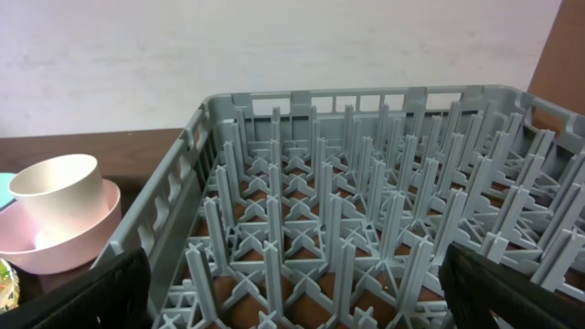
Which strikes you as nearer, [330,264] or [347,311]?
[347,311]

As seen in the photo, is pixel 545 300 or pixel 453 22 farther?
pixel 453 22

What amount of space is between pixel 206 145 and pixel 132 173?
13.6 centimetres

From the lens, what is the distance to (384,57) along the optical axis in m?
0.565

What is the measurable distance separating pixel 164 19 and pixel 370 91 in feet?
1.233

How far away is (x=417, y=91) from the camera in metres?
0.475

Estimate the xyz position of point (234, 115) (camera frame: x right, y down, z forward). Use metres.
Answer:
(-0.091, -0.078, 0.488)

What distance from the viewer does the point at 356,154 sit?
434 millimetres

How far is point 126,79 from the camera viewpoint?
22.17 inches

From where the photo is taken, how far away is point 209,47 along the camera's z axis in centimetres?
54.2

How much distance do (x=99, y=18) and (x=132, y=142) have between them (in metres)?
0.218

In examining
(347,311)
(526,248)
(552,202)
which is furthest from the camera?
(552,202)

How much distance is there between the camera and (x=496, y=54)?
57.2 centimetres

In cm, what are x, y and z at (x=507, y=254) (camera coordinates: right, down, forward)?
(21.2, 8.9, 28.5)

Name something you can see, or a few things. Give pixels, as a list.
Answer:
- rack [366,96]
- cup [55,186]

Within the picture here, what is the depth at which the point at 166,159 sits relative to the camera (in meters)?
0.294

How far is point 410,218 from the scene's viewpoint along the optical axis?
334mm

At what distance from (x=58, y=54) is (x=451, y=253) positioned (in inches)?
26.95
